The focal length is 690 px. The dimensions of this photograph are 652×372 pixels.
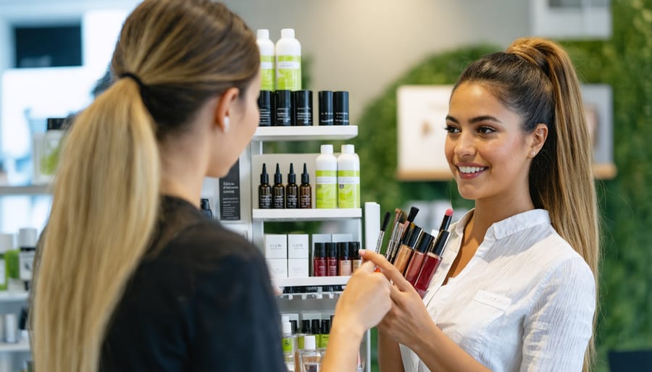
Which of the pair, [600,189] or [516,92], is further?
[600,189]

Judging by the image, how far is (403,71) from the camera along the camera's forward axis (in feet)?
12.3

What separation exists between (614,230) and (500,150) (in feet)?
9.19

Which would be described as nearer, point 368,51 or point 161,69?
point 161,69

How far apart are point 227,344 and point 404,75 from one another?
321 cm

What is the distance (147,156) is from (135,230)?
0.26 ft

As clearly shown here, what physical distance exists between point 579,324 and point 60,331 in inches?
35.2

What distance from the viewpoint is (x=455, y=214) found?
362 cm

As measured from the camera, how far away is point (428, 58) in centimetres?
376

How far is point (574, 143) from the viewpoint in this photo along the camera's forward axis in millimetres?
1403

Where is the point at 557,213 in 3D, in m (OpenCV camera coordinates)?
(0.47, 0.06, 1.42)

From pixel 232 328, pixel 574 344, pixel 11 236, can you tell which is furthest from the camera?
pixel 11 236

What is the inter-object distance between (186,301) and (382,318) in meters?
0.57

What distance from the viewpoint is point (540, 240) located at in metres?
1.38

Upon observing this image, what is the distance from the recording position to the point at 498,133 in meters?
1.37

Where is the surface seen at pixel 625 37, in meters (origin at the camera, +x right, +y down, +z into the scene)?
(1.63, -0.81, 3.79)

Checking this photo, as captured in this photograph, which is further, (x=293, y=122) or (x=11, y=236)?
(x=11, y=236)

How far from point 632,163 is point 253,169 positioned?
2.63m

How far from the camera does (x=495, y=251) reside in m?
1.43

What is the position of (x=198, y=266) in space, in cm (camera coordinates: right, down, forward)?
(-13, 8, 69)

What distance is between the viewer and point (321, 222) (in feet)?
10.2

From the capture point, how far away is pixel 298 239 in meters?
1.88

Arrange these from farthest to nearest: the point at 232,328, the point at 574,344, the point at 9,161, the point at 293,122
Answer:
the point at 9,161, the point at 293,122, the point at 574,344, the point at 232,328
